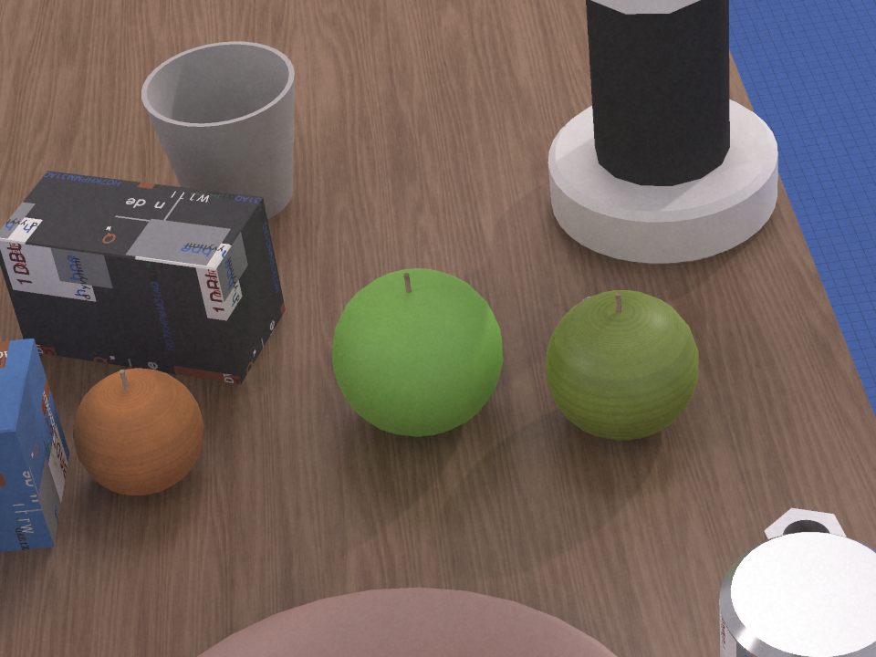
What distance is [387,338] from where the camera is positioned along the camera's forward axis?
88.5 centimetres

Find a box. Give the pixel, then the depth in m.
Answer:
[143, 275], 0.946 m

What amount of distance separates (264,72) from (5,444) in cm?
31.4

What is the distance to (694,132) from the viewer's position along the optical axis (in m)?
0.99

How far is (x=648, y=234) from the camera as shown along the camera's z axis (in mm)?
999

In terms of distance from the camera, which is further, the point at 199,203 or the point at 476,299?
the point at 199,203

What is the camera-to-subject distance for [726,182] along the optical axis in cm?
100.6

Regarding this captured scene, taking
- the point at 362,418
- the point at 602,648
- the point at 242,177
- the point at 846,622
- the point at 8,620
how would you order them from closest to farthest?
the point at 846,622
the point at 602,648
the point at 8,620
the point at 362,418
the point at 242,177

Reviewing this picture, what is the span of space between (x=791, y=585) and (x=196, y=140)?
18.70 inches

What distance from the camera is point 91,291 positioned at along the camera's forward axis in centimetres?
96.6

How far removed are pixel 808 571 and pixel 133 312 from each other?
414 mm

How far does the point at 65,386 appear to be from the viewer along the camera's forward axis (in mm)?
989

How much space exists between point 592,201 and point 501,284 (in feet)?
0.21

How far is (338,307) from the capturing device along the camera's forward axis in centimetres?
101.6

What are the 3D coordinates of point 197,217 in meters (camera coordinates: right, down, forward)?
(-0.120, -0.055, 0.961)

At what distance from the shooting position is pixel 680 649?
81.5 centimetres

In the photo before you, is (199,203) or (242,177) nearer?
(199,203)

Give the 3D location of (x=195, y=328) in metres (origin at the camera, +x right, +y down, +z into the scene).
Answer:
(-0.120, 0.000, 0.958)
